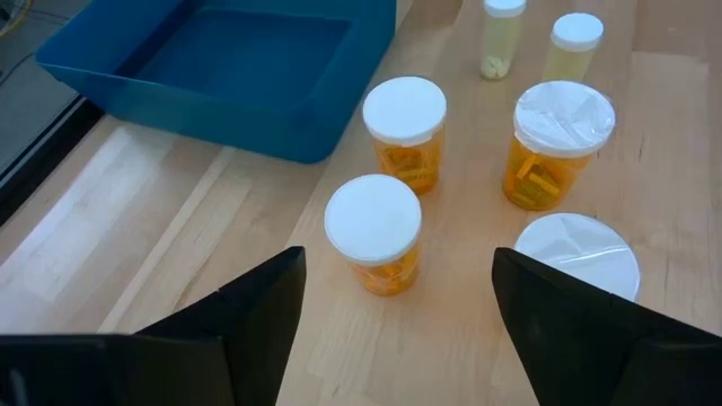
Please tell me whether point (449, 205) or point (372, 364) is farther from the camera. point (449, 205)
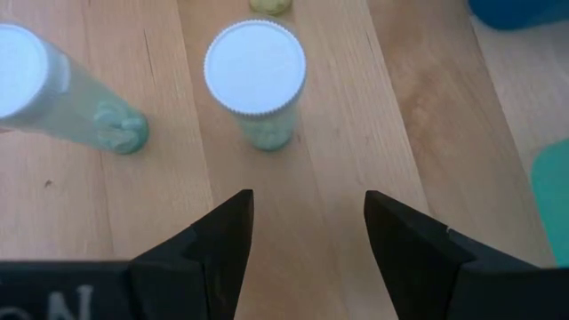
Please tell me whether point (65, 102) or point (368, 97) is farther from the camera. point (368, 97)
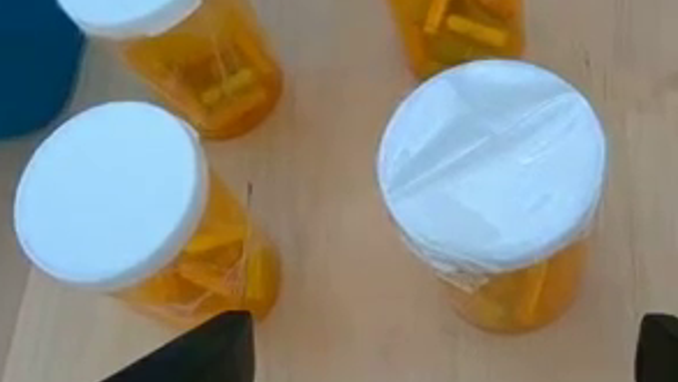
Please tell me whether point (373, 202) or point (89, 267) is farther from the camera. point (373, 202)
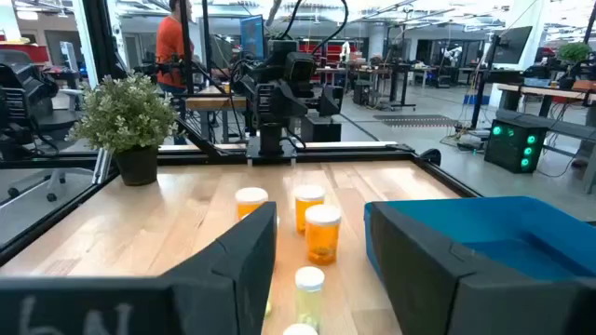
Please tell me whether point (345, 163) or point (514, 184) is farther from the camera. point (514, 184)
